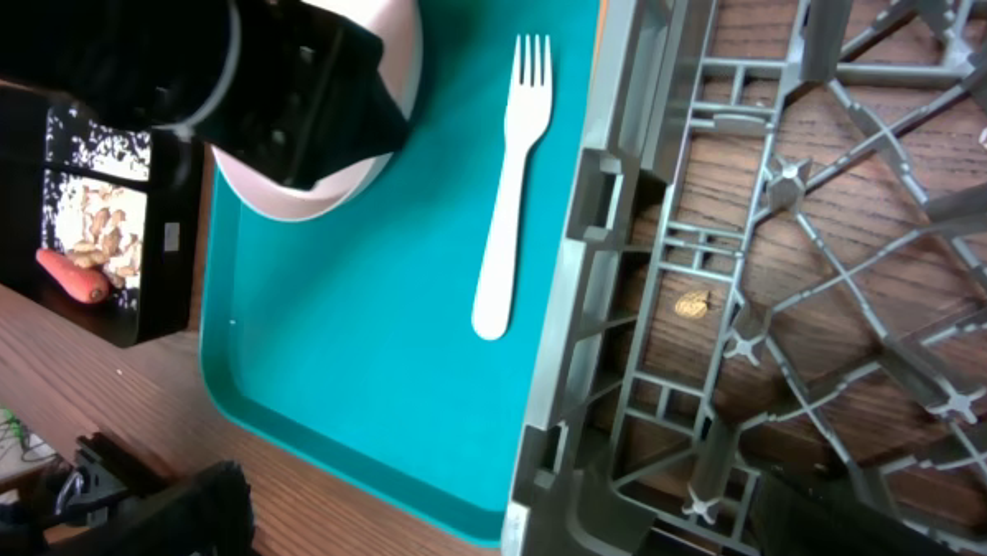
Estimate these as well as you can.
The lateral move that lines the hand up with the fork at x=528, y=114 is 0.011 m to the right.
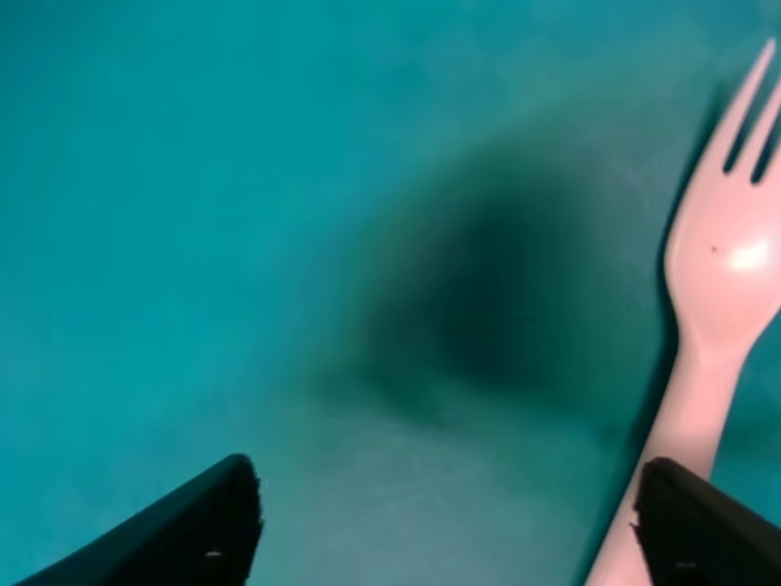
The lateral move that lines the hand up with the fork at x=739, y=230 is 0.058 m to the right.
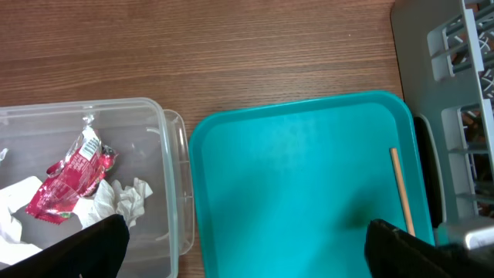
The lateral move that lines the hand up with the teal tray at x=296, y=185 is 0.066 m to the right.
